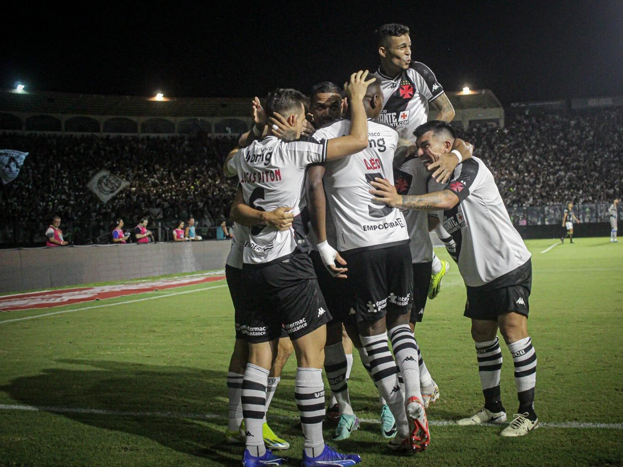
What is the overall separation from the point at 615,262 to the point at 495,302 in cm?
1647

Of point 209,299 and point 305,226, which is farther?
point 209,299

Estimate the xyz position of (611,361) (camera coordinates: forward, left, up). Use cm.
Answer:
(623, -309, -132)

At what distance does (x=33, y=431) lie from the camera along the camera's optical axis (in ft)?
15.5

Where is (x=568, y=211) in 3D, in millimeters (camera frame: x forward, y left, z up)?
(34306, -14509, 1219)

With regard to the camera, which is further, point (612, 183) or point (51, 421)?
point (612, 183)

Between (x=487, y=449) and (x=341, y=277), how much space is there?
1.48m

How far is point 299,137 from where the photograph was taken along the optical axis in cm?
416

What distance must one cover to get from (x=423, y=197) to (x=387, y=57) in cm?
152

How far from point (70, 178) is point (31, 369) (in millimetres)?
36553

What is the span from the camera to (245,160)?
13.4 feet

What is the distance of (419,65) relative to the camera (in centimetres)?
549

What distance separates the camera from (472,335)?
4740 mm

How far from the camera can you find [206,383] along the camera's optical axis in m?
6.16

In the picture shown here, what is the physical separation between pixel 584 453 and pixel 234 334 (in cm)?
597

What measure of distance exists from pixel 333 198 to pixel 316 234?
0.35 meters

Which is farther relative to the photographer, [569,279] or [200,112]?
[200,112]

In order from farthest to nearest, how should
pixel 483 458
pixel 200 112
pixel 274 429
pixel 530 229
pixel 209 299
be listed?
pixel 200 112 > pixel 530 229 > pixel 209 299 > pixel 274 429 > pixel 483 458

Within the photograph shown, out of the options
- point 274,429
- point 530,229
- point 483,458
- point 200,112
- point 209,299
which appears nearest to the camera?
point 483,458

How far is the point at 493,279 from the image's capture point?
181 inches

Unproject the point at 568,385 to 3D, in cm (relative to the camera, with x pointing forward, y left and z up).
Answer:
(539, -229, -135)

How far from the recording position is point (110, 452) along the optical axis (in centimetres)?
420

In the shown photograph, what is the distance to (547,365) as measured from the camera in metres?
6.20
